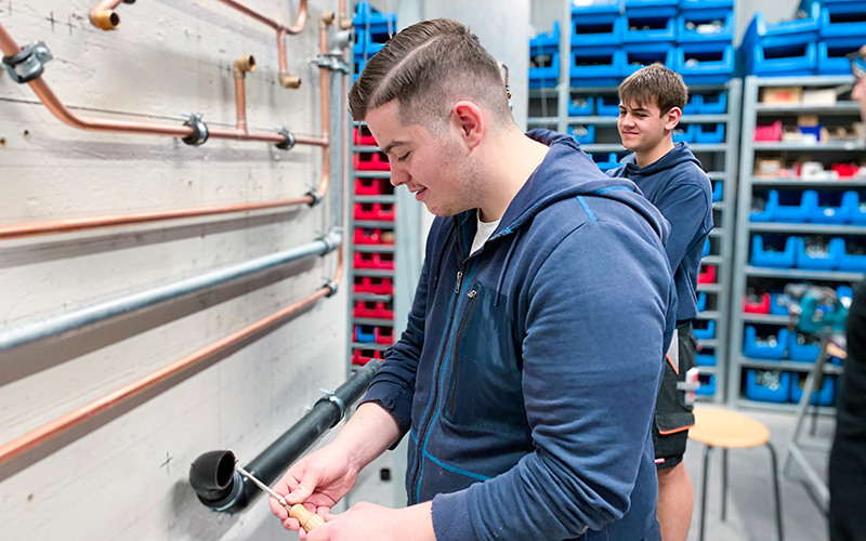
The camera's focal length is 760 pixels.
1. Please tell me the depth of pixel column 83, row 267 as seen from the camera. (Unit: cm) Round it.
129 cm
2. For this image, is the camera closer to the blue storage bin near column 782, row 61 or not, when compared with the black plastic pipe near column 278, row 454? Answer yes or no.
no
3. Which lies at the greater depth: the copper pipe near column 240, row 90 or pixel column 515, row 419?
the copper pipe near column 240, row 90
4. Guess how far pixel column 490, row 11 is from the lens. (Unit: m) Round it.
1.82 m
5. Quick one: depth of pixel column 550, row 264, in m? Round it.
0.93 m
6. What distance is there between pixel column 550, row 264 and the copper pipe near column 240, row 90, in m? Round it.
0.93 m
